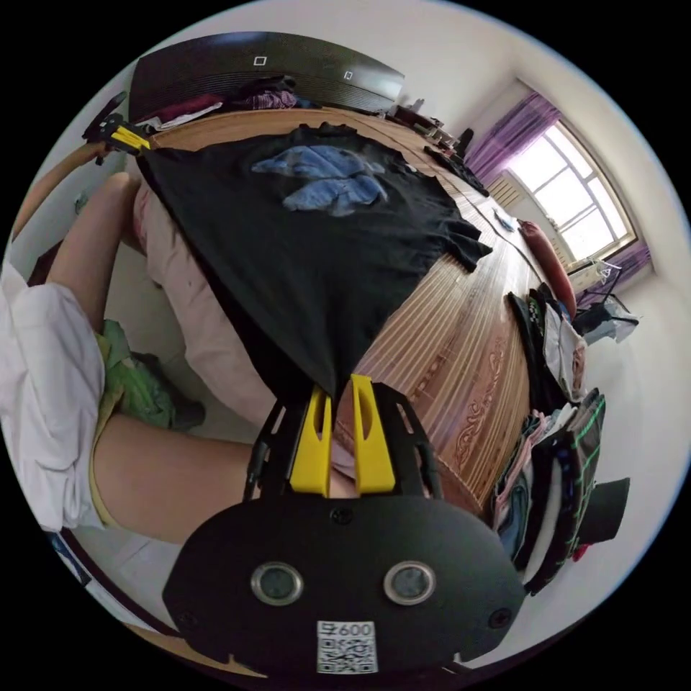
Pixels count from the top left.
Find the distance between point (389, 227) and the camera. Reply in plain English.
Its depth is about 15.3 inches.

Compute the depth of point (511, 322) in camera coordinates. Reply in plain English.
16.7 inches from the camera.

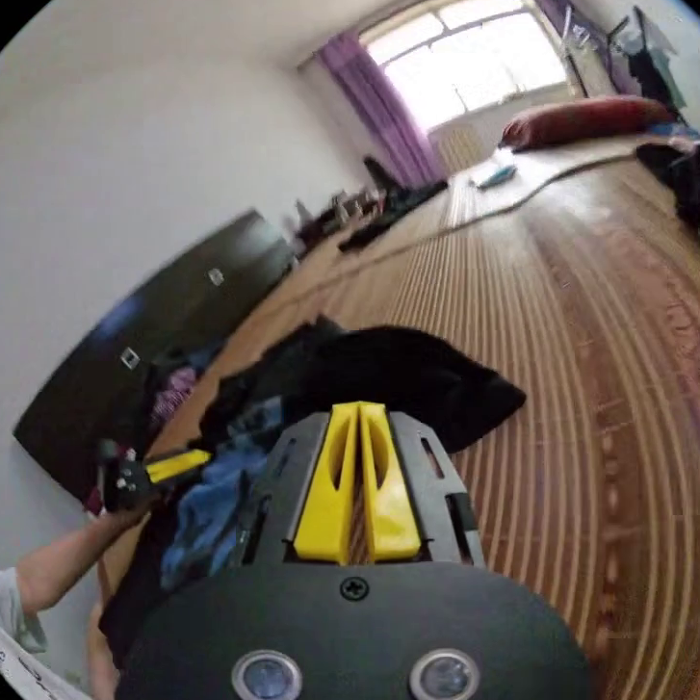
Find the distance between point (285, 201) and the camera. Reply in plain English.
Its depth is about 90.9 inches.

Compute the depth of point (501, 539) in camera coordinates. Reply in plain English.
5.6 inches from the camera.

